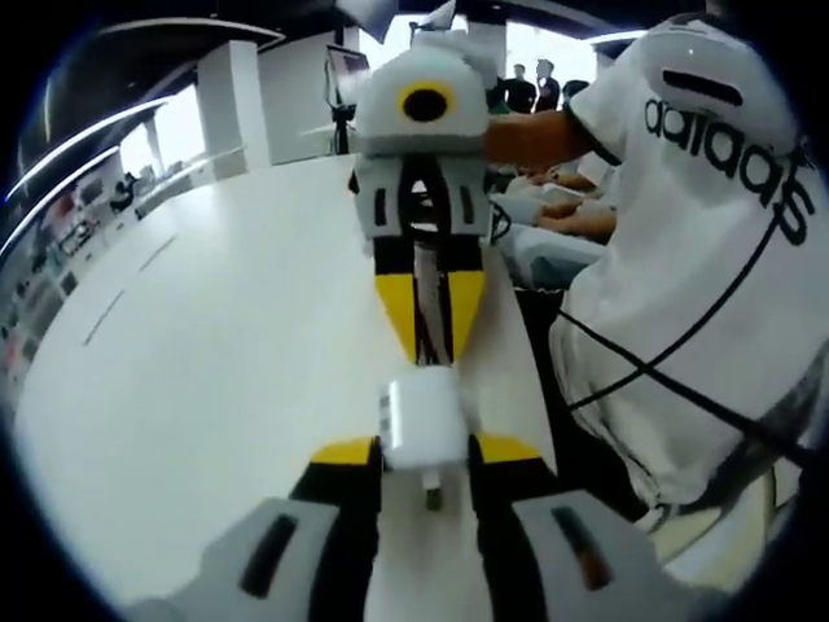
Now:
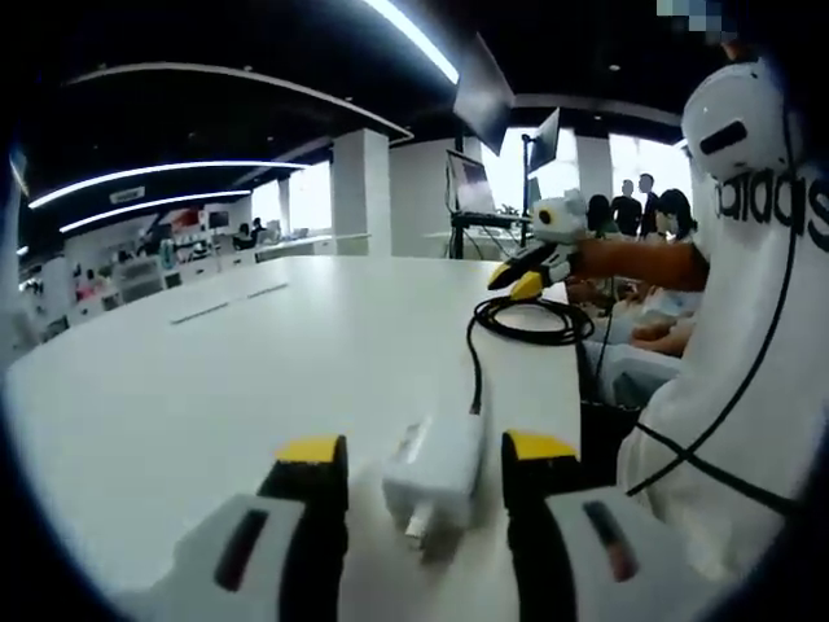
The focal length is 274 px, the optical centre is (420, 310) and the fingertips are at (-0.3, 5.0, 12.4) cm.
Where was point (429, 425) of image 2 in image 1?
[398, 394]
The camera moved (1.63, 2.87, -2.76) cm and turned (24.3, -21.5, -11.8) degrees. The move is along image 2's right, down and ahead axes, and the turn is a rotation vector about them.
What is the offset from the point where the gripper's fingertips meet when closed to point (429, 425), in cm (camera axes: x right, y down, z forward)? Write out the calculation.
Match in image 1: (398, 394)
Lens distortion: small
Without the rotation = (398, 394) rotated by (-24.3, 21.5, 11.8) degrees = (475, 561)
Shift in y = 561 - 425 = 136 px
Pixels from centre = 561 - 310 = 251 px
Depth = (focal length * move down - pixels from centre * move ahead) / shift = (274 * 2.87 - 251 * (-2.76)) / 136 = (786.38 - (-692.76)) / 136 = 1479.14 / 136 = 10.9 cm
Right of the camera ~ 0.4 cm
Down from the camera ~ 4.9 cm
From the fingertips = (right, down, depth) - fingertips = (0.4, 4.9, 10.9) - (-0.3, 5.0, 12.4) = (0.7, -0.1, -1.5) cm
Between the fingers? yes
